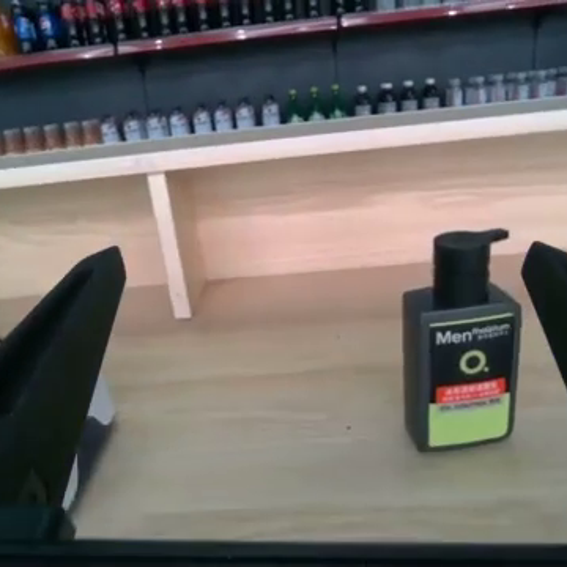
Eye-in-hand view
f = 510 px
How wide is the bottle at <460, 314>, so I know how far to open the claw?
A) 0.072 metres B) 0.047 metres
A)
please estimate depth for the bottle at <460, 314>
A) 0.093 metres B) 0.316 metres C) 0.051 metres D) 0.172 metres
B)
